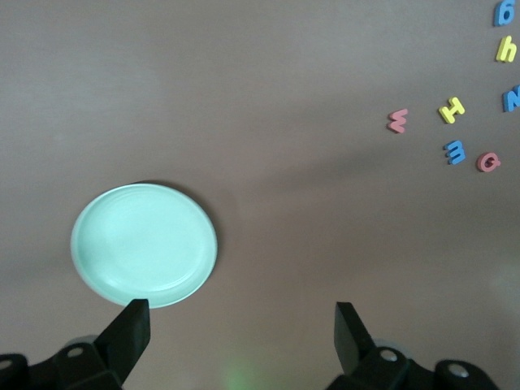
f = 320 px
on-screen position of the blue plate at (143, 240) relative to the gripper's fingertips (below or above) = above
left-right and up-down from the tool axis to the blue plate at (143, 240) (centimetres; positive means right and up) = -17.0, -2.7
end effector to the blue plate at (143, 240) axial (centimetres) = 30.7
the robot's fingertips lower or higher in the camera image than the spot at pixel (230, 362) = higher
